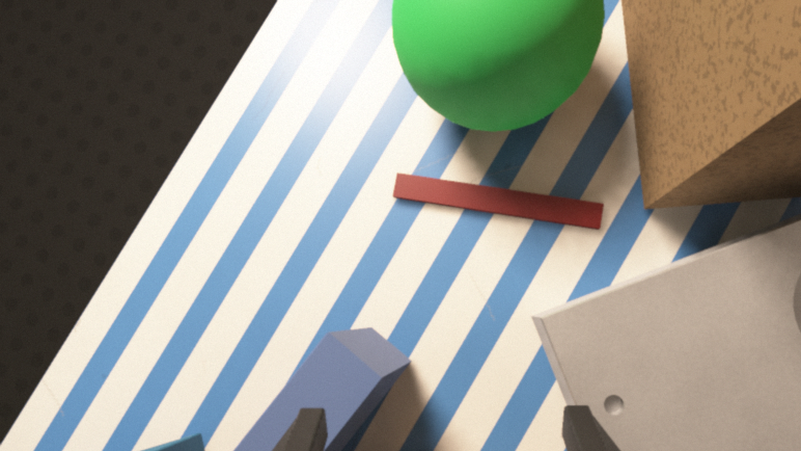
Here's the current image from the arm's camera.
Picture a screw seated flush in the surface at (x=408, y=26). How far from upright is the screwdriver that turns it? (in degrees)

54°

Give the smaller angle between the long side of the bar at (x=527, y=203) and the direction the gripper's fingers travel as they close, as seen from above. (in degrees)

11°

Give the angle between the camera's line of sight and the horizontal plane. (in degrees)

76°

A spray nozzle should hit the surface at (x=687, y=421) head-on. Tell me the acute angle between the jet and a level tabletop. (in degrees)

90°

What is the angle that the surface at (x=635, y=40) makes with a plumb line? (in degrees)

0°

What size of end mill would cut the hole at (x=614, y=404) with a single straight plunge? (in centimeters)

0.5 cm

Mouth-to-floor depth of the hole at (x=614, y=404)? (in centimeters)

0.4 cm

